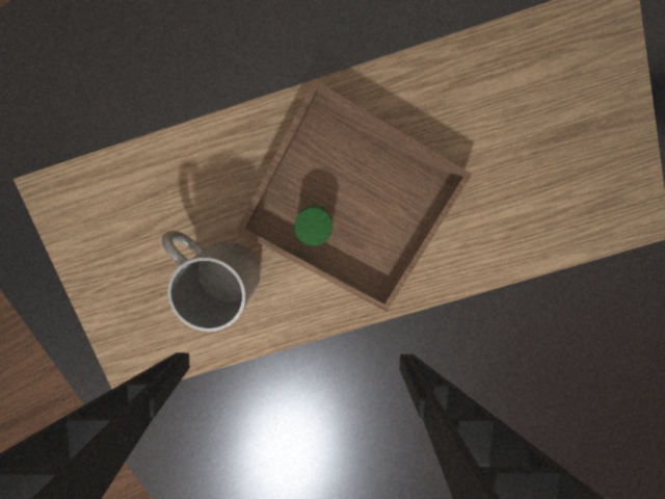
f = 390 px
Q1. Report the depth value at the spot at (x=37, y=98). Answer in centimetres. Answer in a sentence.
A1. It's about 41.2 centimeters away.

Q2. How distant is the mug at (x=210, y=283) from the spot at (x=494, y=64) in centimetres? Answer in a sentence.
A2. The distance is about 39.1 centimeters.

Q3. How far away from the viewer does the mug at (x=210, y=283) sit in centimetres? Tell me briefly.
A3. Around 45.0 centimeters.

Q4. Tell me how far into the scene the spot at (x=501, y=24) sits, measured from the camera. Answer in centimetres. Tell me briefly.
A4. 39.8 centimeters.

